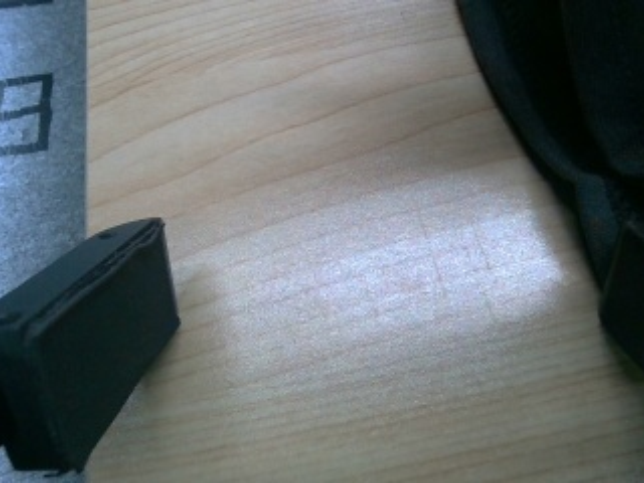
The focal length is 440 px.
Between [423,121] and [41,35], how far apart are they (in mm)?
1172

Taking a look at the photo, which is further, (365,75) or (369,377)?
(365,75)

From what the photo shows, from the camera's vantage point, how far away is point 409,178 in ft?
0.370

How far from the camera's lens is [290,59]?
130 millimetres

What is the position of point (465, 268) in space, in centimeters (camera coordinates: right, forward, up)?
(3.5, 10.3, -0.7)

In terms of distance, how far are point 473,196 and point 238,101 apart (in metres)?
0.070

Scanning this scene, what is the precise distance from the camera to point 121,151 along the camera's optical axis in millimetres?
123

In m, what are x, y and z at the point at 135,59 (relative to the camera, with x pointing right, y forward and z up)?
(-0.055, 0.135, 0.054)

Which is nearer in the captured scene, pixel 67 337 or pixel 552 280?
pixel 67 337

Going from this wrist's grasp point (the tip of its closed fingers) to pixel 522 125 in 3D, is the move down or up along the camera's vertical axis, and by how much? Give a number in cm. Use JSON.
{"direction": "up", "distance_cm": 2.6}

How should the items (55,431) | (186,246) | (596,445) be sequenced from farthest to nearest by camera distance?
(186,246) → (596,445) → (55,431)

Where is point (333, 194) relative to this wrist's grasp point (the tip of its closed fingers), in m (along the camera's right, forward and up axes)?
(-0.011, 0.006, 0.008)

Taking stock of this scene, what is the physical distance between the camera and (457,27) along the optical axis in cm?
13.0

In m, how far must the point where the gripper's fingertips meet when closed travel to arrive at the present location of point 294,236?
0.021

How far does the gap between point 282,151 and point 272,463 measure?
0.075 m

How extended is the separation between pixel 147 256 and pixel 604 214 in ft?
0.326

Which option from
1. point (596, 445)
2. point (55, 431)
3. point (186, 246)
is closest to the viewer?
point (55, 431)

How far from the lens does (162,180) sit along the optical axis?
0.390 feet

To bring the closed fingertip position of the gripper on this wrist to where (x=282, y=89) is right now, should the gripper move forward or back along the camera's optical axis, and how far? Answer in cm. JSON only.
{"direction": "forward", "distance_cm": 1.9}

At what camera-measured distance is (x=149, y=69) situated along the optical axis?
0.133 metres

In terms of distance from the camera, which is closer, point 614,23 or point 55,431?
point 55,431

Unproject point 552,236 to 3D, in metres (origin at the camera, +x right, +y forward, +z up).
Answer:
(0.057, 0.103, 0.001)

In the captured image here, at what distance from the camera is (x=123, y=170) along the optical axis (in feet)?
0.396

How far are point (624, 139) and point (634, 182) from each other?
0.036ft

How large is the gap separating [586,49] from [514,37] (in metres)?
0.026

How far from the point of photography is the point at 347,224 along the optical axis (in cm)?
11.0

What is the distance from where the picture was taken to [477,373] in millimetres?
94
